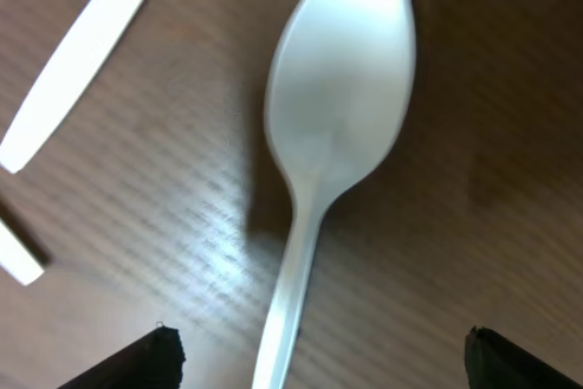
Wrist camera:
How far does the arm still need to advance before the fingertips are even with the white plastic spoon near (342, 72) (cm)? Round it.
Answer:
5 centimetres
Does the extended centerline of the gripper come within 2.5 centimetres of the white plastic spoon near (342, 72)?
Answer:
no
